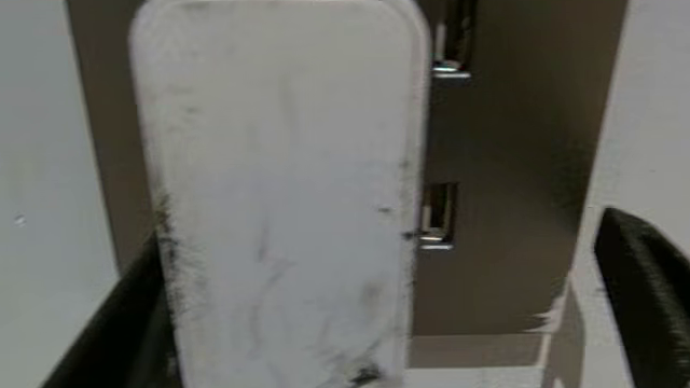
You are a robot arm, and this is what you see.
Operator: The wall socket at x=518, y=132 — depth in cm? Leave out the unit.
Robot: 11.8
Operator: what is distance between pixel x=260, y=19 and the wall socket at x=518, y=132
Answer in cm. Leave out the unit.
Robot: 5.9
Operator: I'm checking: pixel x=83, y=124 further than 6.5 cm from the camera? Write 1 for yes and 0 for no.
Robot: 1
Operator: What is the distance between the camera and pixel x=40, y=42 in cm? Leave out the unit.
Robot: 12.0
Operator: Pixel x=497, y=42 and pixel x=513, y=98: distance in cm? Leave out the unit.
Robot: 1.0
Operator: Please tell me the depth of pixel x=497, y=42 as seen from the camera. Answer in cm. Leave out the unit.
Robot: 11.1
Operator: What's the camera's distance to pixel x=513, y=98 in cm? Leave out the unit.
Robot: 11.5
